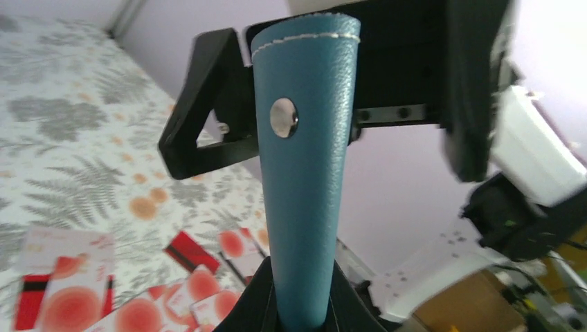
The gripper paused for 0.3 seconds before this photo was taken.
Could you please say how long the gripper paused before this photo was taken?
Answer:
0.3 seconds
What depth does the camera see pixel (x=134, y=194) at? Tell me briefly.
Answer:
Approximately 0.455m.
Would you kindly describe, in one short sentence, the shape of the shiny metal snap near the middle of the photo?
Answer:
The metal snap is round.
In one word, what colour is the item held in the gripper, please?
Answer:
Teal
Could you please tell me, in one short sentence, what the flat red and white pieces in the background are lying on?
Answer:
They are lying on a pale surface with a leafy pattern.
